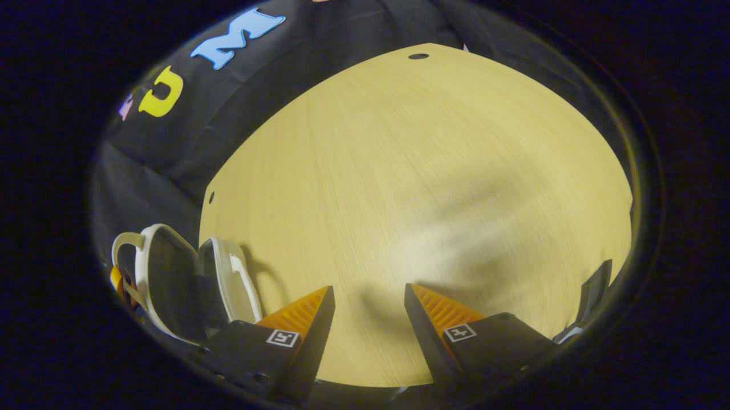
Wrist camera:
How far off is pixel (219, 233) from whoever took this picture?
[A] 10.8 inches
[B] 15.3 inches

[B]

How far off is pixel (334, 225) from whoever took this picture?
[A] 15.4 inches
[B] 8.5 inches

[B]

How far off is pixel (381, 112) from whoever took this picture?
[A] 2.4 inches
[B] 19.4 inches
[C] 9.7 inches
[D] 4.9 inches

[C]

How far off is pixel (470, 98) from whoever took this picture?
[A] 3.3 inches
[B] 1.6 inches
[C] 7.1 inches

[C]

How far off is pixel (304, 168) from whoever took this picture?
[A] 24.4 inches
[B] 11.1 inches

[B]

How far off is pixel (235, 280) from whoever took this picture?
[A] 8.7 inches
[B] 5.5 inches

[A]

